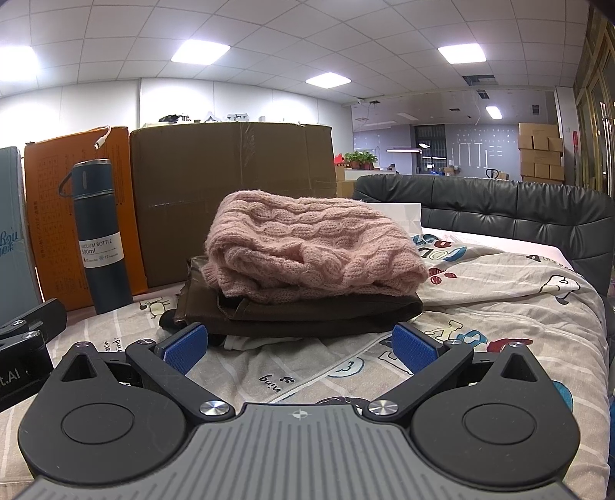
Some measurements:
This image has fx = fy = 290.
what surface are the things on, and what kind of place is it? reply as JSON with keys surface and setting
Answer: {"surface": "bed-like surface covered with a light cartoon-print sheet", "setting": "large indoor room with ceiling light panels, stacked cardboard boxes and tools on a back wall"}
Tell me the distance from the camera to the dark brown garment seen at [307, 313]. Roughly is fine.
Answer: roughly 246 mm
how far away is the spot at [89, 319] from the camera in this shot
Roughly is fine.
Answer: roughly 293 mm
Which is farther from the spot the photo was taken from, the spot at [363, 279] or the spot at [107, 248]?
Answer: the spot at [107, 248]
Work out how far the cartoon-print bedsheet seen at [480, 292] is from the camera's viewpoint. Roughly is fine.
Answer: roughly 296 mm
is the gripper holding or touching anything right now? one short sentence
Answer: The gripper is open and isn't holding anything.
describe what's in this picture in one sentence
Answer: A gripper's view of a bed with a cartoon-print sheet, where a pink knitted item lies on top of folded dark brown fabric, with a dark vacuum bottle to the left and a large workshop-like room behind.
